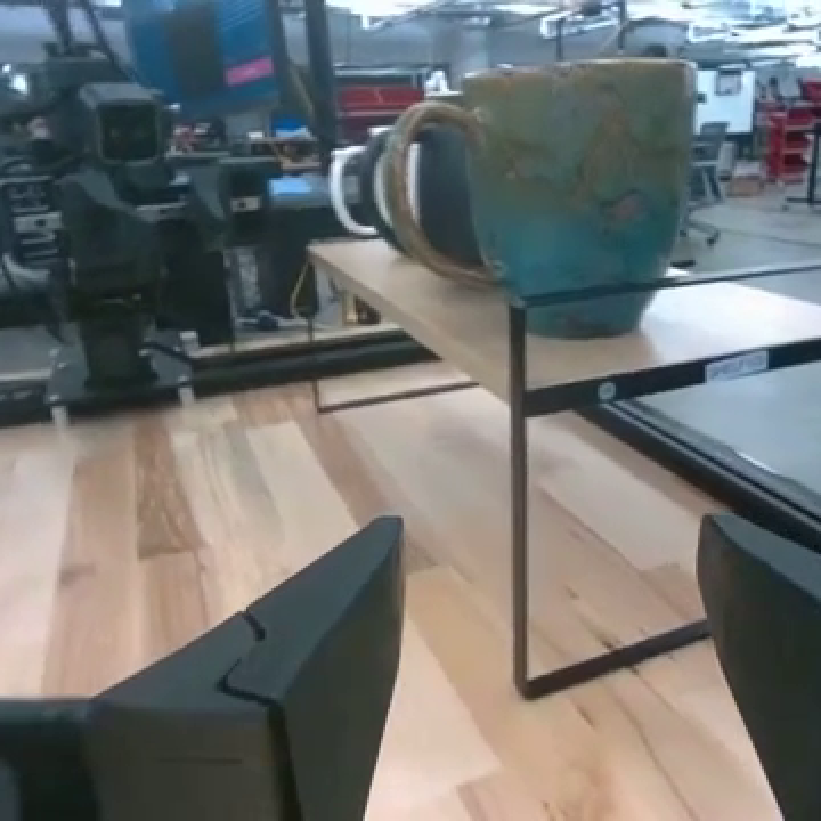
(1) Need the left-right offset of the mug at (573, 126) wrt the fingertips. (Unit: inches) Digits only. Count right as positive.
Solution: 1
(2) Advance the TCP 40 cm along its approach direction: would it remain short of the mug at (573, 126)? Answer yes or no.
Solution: No.
